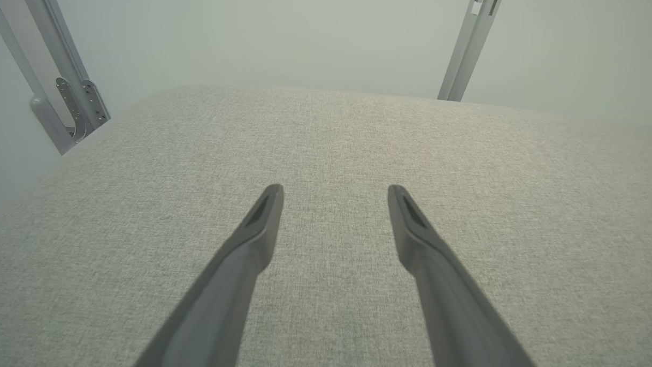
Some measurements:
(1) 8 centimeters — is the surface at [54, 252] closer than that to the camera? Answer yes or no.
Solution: no
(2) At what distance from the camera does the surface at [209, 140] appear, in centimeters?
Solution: 28.2 centimeters.
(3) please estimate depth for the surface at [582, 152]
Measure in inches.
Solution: Around 12.1 inches.
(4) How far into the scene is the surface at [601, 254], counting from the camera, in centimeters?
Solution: Approximately 19.5 centimeters.
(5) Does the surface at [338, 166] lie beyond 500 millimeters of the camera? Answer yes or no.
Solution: no
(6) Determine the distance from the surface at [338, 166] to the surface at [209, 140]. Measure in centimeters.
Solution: 14.3 centimeters
